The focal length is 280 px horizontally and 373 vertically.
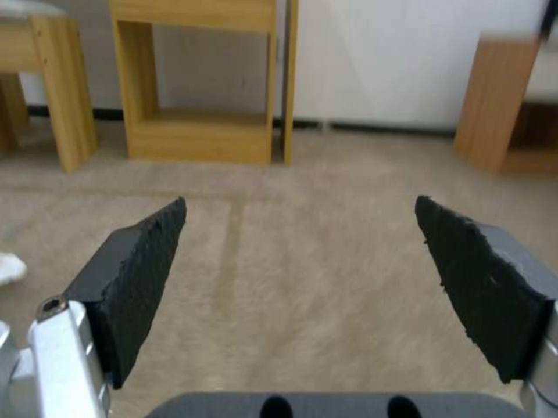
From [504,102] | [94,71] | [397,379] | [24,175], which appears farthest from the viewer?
[94,71]

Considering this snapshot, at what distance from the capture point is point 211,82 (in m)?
1.541

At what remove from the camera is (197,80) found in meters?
1.532

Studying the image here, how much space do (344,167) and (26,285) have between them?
106.1 cm

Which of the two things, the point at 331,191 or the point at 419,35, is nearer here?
the point at 331,191

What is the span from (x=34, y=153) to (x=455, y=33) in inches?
81.12

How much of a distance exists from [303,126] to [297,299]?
1.141 m

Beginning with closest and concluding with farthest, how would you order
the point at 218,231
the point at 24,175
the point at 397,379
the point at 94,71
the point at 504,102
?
1. the point at 397,379
2. the point at 218,231
3. the point at 24,175
4. the point at 504,102
5. the point at 94,71

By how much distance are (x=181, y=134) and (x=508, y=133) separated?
4.414 ft

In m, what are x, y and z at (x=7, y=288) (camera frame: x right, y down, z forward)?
(-0.562, 0.122, 0.583)

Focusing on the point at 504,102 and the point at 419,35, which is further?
the point at 419,35

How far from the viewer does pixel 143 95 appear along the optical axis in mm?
1207

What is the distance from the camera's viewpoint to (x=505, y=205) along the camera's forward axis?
3.479 ft

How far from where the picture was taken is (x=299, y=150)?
135.3 centimetres

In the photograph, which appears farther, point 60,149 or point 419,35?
point 419,35

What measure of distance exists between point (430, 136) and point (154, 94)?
1.558m

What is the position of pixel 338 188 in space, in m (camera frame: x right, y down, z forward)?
(0.217, -0.059, 1.054)

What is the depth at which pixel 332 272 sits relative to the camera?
2.257 ft

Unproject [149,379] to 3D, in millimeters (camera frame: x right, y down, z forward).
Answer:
(-210, 206, 453)

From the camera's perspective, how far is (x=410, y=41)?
1.534 metres

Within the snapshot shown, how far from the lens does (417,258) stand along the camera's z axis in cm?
76.2

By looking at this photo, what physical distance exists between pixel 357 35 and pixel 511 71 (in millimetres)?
690

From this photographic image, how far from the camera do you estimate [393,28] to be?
150.4 centimetres
